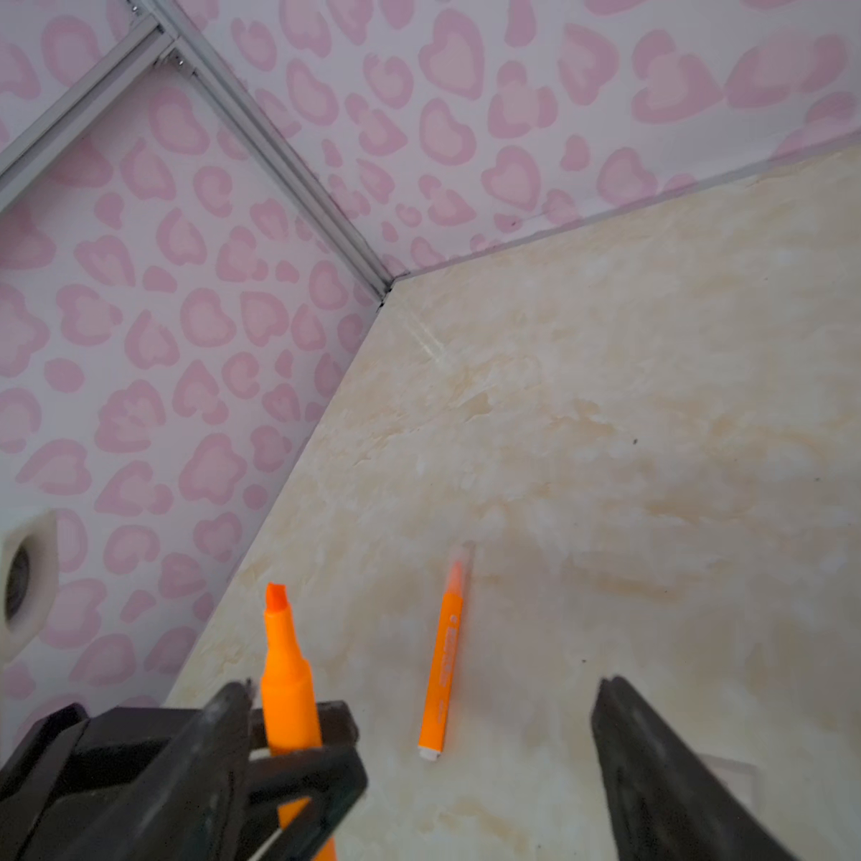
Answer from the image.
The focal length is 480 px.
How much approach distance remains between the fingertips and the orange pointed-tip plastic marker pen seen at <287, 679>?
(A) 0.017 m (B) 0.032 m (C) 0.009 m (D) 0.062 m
(B)
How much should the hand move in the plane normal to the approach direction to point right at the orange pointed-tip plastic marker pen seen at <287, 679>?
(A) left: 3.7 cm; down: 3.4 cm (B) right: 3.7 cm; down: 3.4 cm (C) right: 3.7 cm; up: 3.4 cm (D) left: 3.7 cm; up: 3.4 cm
(A)
